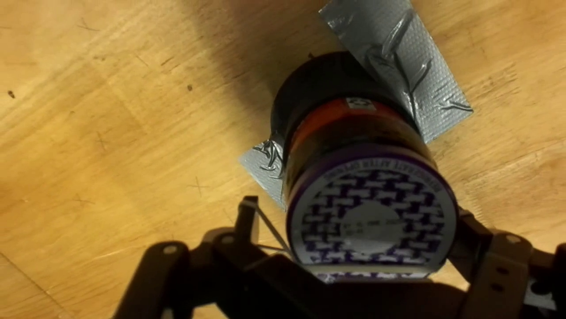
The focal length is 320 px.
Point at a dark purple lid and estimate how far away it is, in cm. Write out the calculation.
Position in the image: (371, 226)
Edges: (289, 210), (456, 210)
Span in the image = 456 - 289 = 167 px
Actual span ≈ 6.5 cm
Depth = focal length * actual span / span in the image = 320 * 6.5 / 167 = 12.5 cm
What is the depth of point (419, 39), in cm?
21.7
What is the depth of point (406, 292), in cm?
9.2
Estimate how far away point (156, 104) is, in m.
0.253
